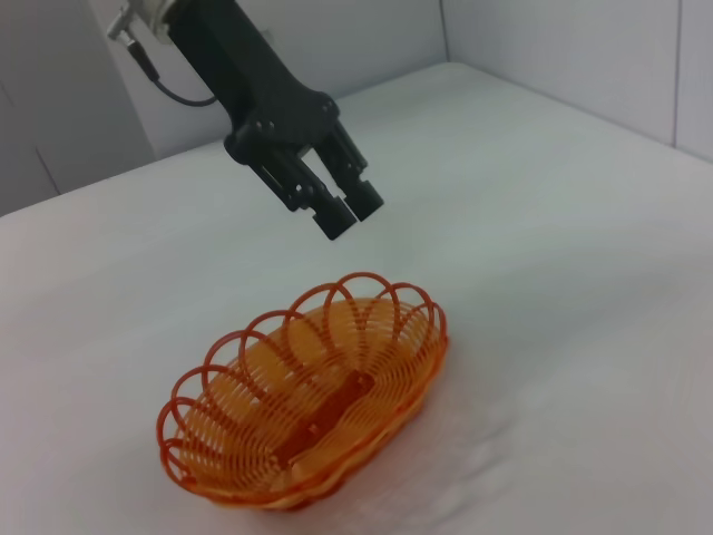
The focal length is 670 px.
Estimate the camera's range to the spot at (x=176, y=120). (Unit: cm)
87.8 cm
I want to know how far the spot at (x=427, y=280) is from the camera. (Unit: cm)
54.1 cm
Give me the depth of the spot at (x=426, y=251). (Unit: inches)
22.6 in
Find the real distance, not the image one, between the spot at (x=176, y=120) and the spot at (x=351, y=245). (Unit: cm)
39.2 cm
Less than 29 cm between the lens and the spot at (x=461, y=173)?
Nope
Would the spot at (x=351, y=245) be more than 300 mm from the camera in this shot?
Yep
